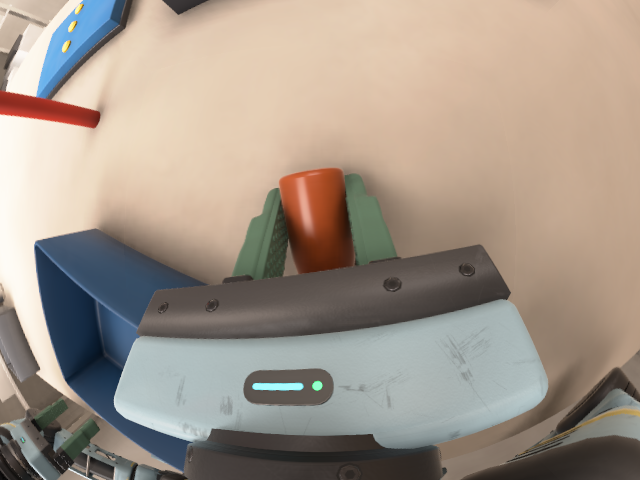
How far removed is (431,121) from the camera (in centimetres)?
14.4

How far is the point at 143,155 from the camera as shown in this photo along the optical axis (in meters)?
0.169

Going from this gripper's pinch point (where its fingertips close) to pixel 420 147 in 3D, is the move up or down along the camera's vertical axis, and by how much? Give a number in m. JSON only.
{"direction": "up", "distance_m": 0.034}

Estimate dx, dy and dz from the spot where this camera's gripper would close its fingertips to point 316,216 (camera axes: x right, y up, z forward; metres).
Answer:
(0.000, -0.016, -0.030)

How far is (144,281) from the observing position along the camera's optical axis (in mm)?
143

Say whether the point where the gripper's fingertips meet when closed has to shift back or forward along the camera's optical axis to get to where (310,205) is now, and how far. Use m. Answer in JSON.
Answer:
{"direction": "back", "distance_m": 0.031}

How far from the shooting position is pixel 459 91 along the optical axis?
0.137 metres

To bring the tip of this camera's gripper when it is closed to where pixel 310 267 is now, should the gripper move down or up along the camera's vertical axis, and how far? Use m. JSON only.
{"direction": "down", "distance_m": 0.042}

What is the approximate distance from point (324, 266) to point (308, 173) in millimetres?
47

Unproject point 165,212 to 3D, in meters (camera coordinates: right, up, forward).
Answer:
(-0.125, 0.022, 0.175)

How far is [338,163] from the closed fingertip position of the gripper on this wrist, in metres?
0.027

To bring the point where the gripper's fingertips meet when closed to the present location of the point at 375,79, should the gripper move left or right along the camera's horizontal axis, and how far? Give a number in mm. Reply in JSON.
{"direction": "right", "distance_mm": 40}

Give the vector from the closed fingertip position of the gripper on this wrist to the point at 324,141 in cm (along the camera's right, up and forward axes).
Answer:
(0.5, 3.7, 0.4)

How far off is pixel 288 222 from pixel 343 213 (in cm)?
2.9

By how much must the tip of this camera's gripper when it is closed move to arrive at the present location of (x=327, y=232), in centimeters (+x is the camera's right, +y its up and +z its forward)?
(0.6, -2.4, -2.8)

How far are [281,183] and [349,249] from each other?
0.049 m

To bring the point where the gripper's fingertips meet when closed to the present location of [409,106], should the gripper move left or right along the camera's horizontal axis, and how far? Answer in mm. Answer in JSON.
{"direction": "right", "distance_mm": 62}

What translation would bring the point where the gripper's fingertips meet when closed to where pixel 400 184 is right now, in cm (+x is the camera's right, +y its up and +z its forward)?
(5.5, 0.9, 0.4)

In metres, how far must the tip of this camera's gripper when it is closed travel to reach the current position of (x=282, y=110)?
0.065

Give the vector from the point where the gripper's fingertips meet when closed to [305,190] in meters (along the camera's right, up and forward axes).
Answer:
(-0.005, -0.004, -0.032)
